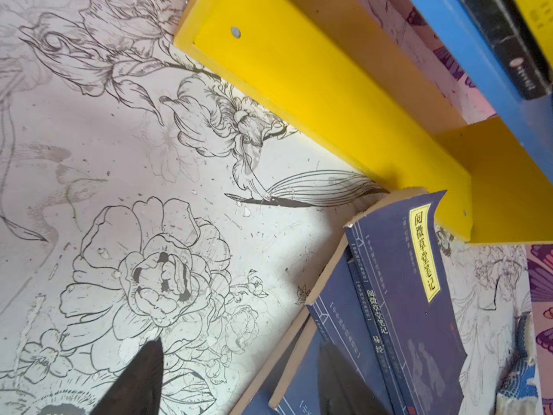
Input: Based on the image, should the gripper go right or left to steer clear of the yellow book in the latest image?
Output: Left
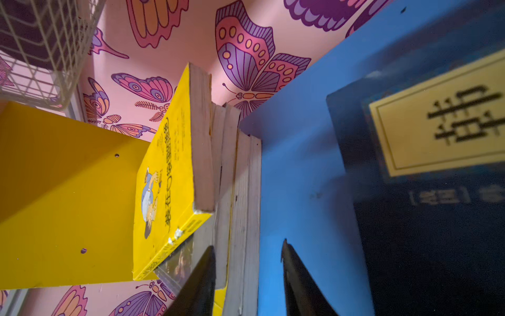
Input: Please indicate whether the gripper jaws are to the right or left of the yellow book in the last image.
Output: Right
